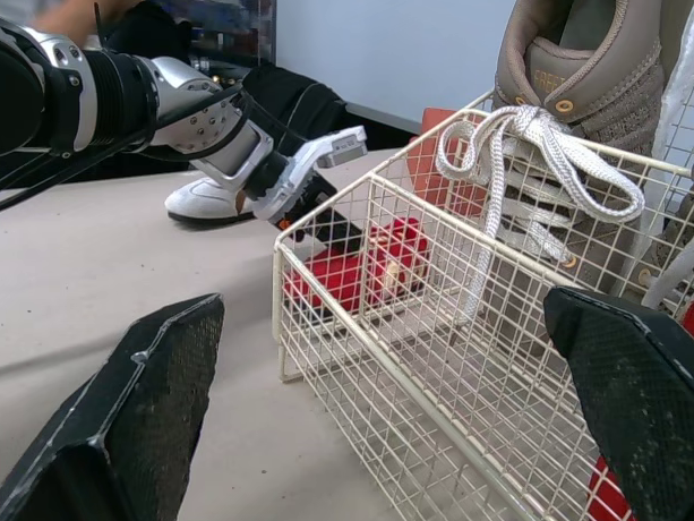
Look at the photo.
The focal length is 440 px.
Q1. How far is the spot at 190,458 from me, looking through this camera?
A1. 3.2 inches

Q2. Camera distance of the spot at 288,418?
A2. 10.8 inches

Q3. Which would the camera see as farther away: the spot at 239,283 or the spot at 684,453?
A3. the spot at 239,283

